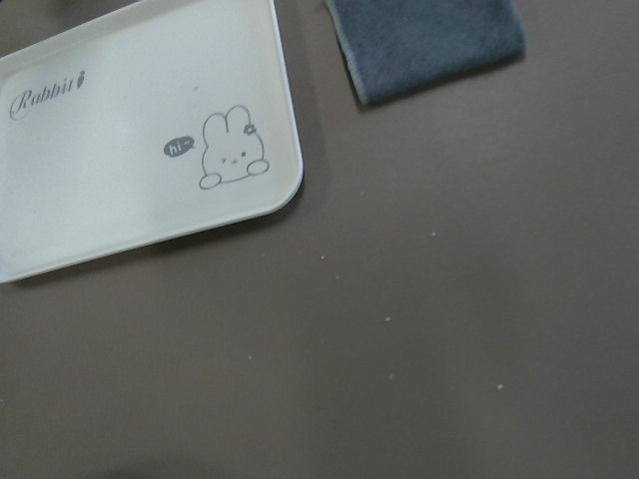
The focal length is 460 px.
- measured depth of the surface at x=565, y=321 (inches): 11.3
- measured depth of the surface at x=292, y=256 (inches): 13.4
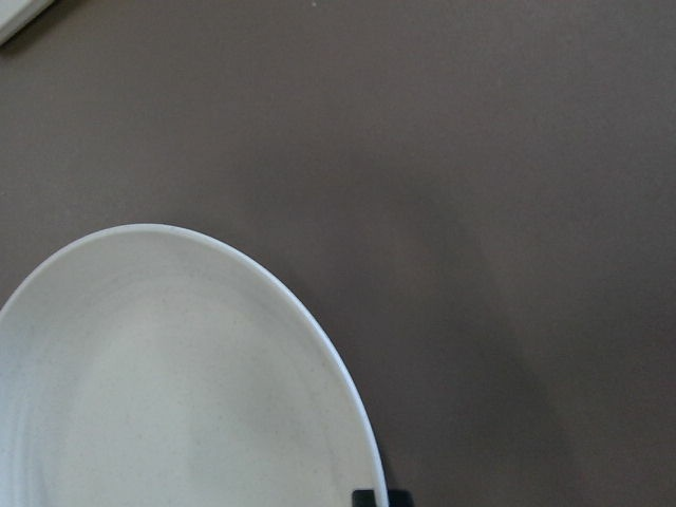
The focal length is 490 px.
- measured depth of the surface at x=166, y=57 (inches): 10.0
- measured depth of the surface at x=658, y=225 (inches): 6.0
